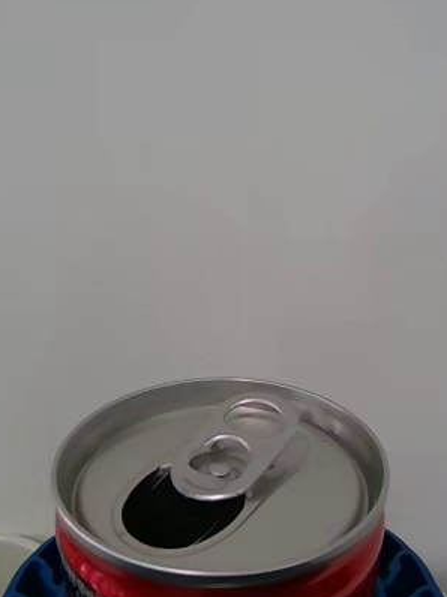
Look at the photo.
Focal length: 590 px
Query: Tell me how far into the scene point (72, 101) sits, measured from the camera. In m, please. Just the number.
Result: 0.246
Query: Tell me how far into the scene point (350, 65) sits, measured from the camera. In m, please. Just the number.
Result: 0.213
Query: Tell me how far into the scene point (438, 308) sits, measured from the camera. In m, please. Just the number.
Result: 0.228
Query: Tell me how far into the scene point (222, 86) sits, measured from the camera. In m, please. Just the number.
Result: 0.227
